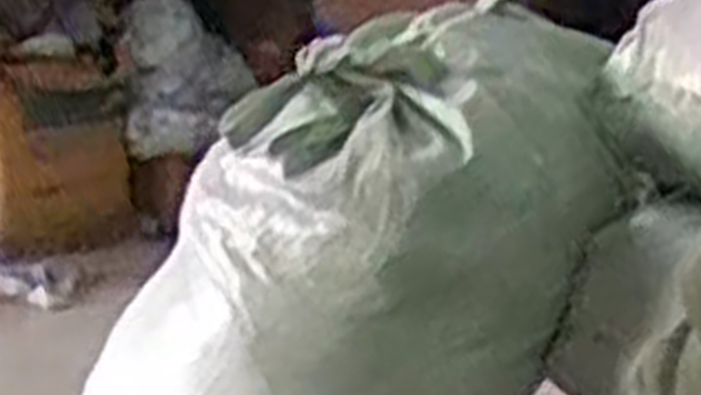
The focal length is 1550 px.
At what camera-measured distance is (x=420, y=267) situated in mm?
1663

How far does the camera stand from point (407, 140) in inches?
64.42

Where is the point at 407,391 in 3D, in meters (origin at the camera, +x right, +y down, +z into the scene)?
(0.065, 0.224, 1.776)

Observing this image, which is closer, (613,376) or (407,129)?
(407,129)

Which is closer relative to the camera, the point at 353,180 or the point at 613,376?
the point at 353,180

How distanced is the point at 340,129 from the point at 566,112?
0.843 ft

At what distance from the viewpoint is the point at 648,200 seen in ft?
6.01

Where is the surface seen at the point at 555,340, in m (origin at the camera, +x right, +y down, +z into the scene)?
(0.248, 0.173, 1.859)

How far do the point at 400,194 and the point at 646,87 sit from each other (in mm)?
330

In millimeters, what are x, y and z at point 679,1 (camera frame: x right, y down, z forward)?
(357, -212, 1687)

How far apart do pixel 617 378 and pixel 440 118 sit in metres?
0.48

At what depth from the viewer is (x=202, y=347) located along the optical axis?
194.3cm

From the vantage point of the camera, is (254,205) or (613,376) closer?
(254,205)

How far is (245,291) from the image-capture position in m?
1.70

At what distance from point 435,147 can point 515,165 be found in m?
0.11

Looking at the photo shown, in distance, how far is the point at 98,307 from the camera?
2.70 m

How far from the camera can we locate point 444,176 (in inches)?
63.73

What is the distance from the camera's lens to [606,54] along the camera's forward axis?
1777 millimetres

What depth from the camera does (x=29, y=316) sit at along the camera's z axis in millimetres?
2651

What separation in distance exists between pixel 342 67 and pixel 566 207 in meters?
0.30

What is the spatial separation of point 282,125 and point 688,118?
17.09 inches
